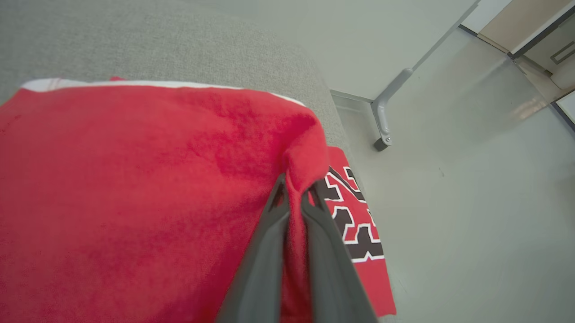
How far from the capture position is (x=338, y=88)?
78.6cm

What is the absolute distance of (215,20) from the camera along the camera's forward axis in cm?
25.6

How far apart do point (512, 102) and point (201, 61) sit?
8.464 ft

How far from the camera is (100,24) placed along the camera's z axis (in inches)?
7.22

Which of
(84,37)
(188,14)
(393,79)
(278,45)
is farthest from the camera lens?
(393,79)

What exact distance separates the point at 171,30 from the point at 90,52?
7.6 cm

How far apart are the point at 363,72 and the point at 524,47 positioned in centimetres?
321.3

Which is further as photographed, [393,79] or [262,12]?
[393,79]

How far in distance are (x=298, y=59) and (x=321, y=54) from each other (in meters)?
0.42

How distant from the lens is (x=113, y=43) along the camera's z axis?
17.9 centimetres

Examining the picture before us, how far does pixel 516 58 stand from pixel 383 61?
3.22 metres

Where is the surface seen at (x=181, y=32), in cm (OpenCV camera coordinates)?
(-10.6, -12.9, 21.8)

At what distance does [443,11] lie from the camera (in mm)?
567

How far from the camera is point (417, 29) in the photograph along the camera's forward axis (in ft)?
2.00

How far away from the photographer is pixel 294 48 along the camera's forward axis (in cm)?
31.3

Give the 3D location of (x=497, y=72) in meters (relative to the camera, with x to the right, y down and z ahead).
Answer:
(2.055, -0.863, 2.067)

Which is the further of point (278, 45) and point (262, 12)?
point (262, 12)

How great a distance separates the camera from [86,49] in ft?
0.54

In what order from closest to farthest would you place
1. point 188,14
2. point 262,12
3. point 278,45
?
1. point 188,14
2. point 278,45
3. point 262,12

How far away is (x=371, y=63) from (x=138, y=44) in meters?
0.68

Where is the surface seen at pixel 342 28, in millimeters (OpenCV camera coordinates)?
(152, -364, 602)

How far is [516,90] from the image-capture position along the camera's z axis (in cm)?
202.5

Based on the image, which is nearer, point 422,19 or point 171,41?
point 171,41
